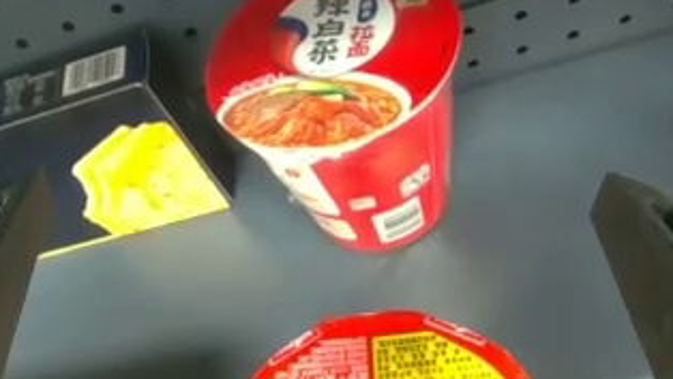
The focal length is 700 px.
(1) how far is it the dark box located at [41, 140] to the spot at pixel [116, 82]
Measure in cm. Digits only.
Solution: 4.8
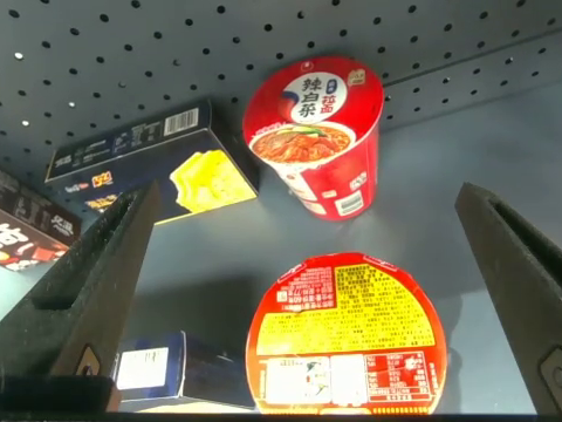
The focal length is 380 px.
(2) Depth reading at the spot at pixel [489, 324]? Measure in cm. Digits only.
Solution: 26.1
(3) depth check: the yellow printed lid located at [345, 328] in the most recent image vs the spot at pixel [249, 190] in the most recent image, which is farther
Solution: spot at pixel [249, 190] in the most recent image
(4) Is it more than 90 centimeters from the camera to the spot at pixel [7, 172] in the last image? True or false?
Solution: False.
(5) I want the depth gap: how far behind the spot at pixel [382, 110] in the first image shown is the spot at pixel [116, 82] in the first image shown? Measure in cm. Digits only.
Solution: 4.9
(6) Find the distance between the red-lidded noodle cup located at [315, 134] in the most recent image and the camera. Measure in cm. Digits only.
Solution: 25.6
